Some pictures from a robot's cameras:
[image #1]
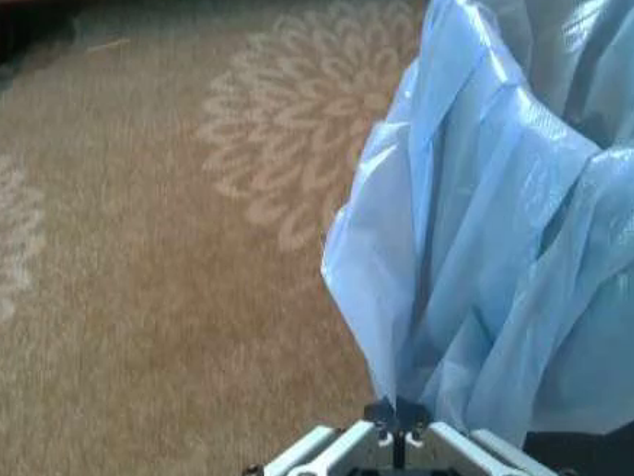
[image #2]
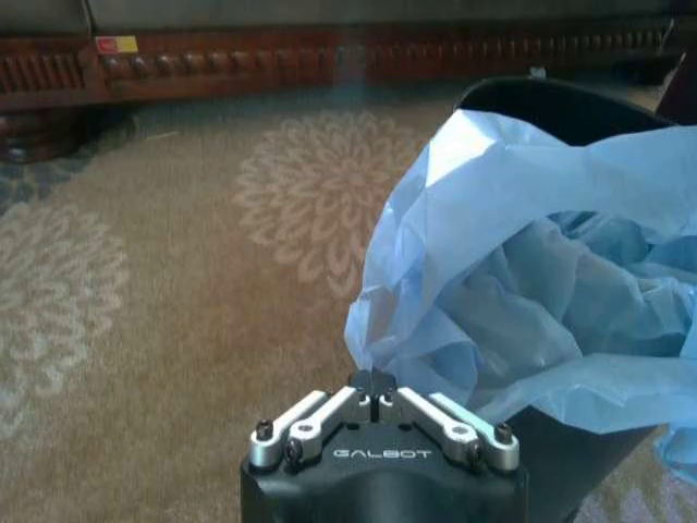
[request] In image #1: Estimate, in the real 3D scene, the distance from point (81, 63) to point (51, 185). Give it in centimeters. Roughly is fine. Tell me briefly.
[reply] Somewhere around 20 centimetres.
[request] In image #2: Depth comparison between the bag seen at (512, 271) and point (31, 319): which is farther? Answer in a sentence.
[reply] The farther one is point (31, 319).
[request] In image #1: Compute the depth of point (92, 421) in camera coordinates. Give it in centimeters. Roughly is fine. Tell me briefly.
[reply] 40 centimetres, roughly.
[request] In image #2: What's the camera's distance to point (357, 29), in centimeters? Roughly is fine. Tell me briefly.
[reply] Estimated at 70 centimetres.
